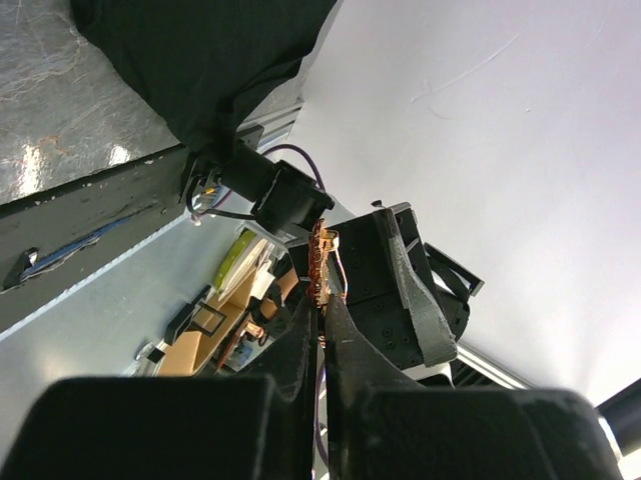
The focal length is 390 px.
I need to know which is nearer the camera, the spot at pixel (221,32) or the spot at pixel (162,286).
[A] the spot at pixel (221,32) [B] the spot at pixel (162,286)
A

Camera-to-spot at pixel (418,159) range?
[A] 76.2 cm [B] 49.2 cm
A

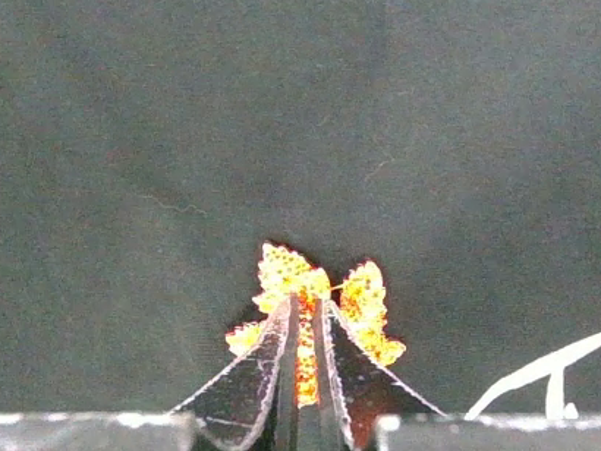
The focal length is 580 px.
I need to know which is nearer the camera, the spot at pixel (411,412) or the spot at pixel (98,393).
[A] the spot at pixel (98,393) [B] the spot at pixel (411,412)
B

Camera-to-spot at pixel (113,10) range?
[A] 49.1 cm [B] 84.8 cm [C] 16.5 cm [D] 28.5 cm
C

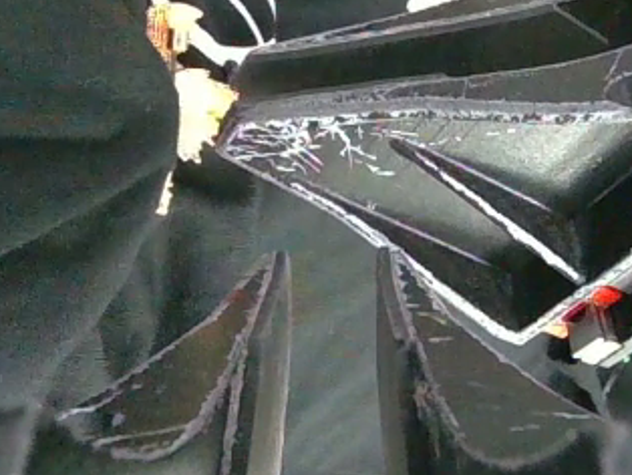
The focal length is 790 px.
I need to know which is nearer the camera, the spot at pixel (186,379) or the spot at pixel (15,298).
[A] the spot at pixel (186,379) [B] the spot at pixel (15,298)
A

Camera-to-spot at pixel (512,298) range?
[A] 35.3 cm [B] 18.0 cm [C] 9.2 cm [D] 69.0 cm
B

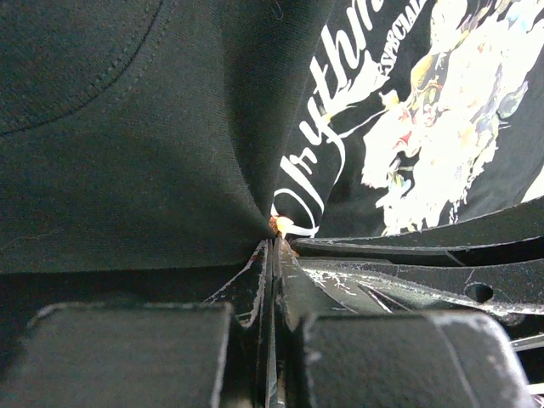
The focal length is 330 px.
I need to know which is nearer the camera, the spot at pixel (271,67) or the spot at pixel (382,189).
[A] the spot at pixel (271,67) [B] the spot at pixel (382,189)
A

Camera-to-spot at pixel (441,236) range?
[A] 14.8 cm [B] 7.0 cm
A

